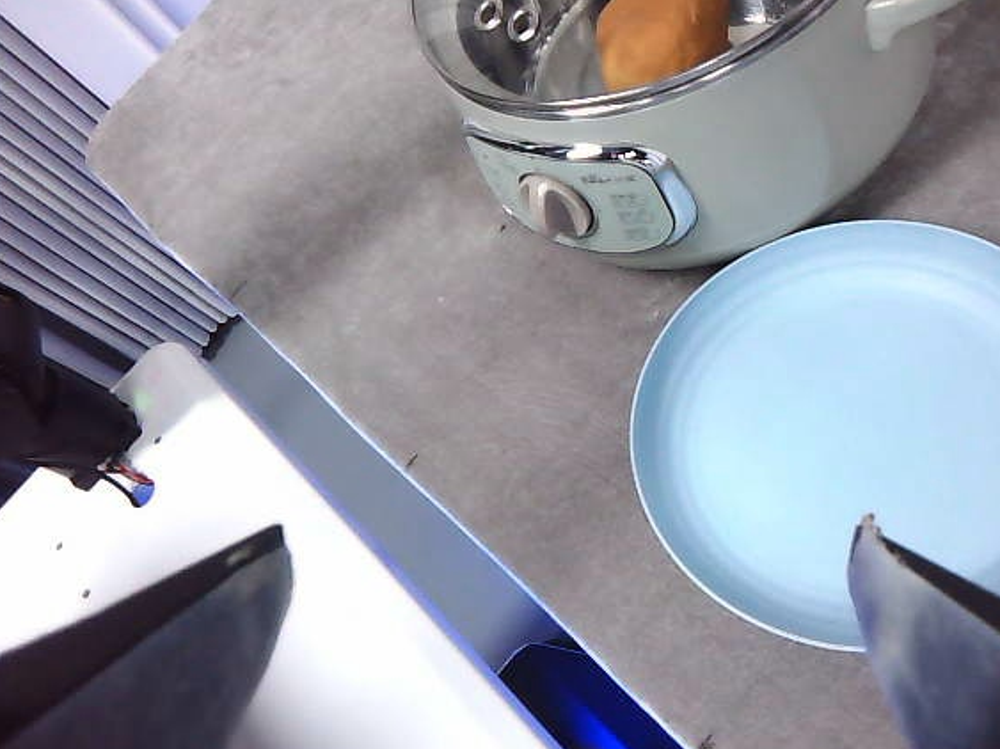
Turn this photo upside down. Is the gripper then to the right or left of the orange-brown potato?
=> right
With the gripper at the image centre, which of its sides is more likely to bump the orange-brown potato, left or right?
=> right
